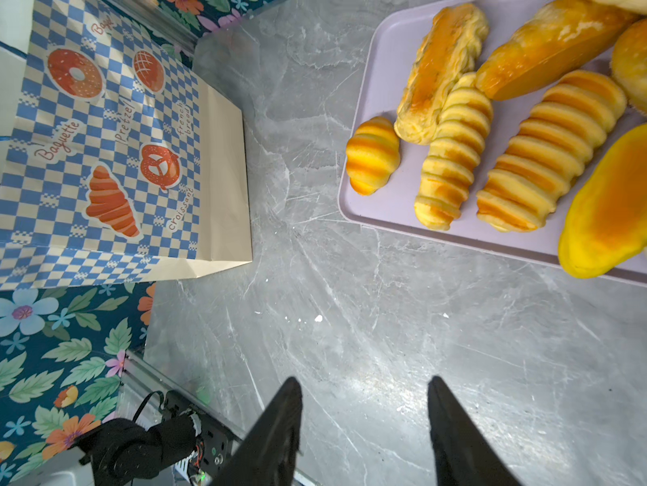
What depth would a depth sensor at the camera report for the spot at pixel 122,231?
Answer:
around 35.9cm
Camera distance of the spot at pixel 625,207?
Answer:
around 17.4cm
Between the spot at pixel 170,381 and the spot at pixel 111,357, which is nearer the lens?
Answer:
the spot at pixel 170,381
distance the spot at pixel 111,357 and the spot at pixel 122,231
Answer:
around 50.7cm
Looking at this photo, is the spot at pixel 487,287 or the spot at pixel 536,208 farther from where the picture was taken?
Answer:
the spot at pixel 487,287
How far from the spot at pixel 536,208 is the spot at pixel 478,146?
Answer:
around 7.6cm
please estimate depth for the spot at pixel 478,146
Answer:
around 24.3cm
